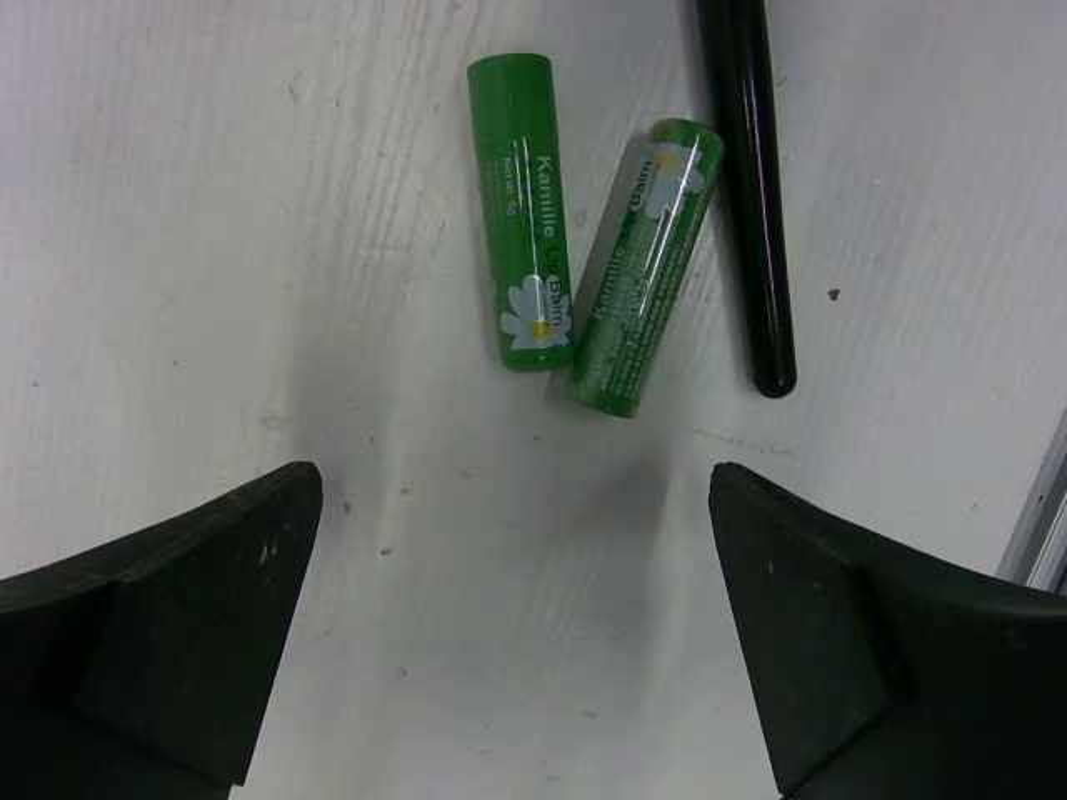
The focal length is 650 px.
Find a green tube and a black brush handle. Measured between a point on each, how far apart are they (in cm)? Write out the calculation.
Green tube: at (672, 187), depth: about 14.3 cm
Black brush handle: at (746, 100), depth: about 14.7 cm
Difference in the image plane: about 2.8 cm
Depth difference = 14.7 - 14.3 = 0.4 cm
Distance = sqrt(difference in the image plane^2 + depth difference^2) = sqrt(2.8^2 + 0.4^2) = 2.8 cm
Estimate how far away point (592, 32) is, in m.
0.150
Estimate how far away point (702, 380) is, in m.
0.170
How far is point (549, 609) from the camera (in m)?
0.180
